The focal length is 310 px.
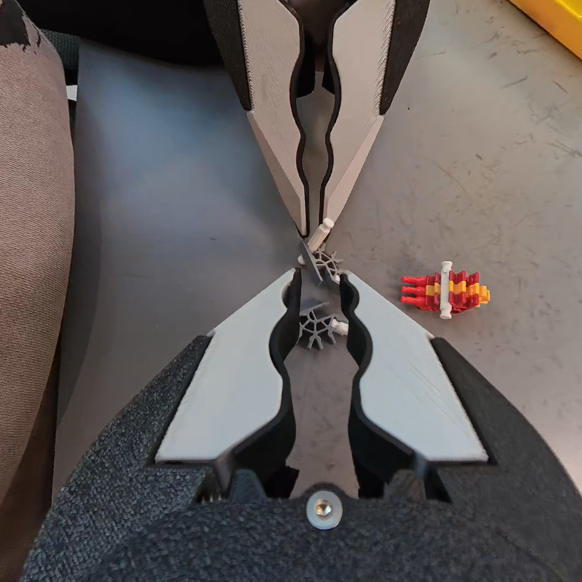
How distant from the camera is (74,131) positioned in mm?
217

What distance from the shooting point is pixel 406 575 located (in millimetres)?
41

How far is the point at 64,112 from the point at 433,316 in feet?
0.78

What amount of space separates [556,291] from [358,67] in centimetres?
17.6

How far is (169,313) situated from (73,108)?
155 mm

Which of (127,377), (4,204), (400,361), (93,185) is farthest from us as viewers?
(93,185)

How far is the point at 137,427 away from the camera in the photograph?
71 mm

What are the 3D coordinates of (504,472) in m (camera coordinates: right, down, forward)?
(0.042, 0.035, 0.055)

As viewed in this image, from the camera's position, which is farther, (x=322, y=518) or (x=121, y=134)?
(x=121, y=134)

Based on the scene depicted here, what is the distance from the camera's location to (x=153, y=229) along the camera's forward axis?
0.20 metres

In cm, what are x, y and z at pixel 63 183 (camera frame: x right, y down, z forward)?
(-11.3, -5.3, 17.6)

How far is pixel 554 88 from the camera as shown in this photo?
9.21 inches

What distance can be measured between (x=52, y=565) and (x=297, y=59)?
0.17 metres

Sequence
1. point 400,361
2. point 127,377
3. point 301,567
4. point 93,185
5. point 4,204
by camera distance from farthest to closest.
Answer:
point 93,185 > point 127,377 > point 4,204 > point 400,361 > point 301,567

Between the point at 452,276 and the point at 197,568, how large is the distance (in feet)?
0.55

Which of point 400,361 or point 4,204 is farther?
point 4,204

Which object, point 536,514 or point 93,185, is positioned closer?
point 536,514

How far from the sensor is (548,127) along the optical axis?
0.22 meters

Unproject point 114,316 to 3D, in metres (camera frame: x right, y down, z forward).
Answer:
(-0.094, 0.015, 0.181)

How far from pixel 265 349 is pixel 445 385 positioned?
0.05 meters

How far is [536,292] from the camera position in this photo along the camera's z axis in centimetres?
18.4

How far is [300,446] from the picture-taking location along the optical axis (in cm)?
15.9

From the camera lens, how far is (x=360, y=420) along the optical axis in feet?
0.23
